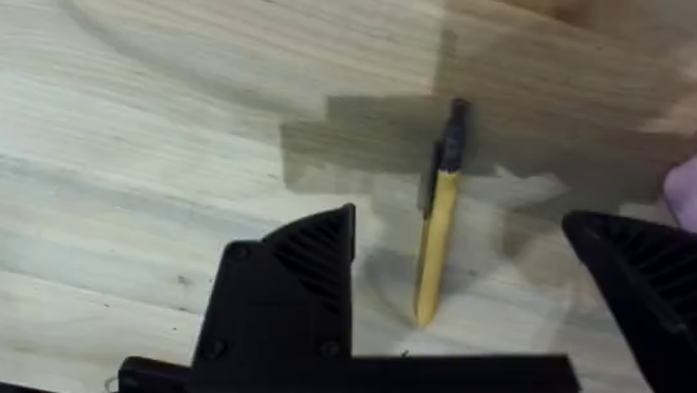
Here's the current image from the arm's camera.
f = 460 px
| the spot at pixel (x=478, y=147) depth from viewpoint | 22 cm. |
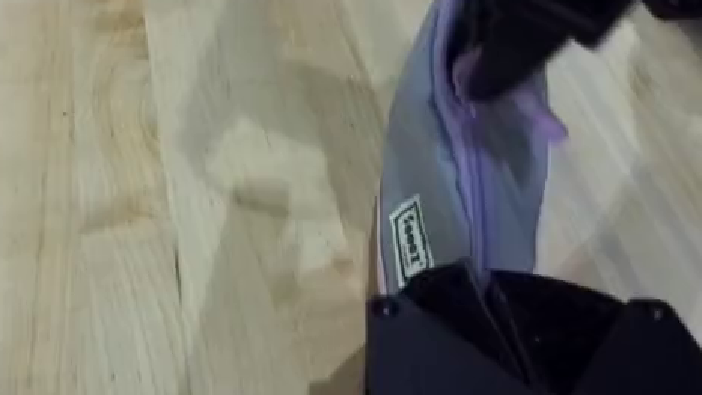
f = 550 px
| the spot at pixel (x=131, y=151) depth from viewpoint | 32 cm. |
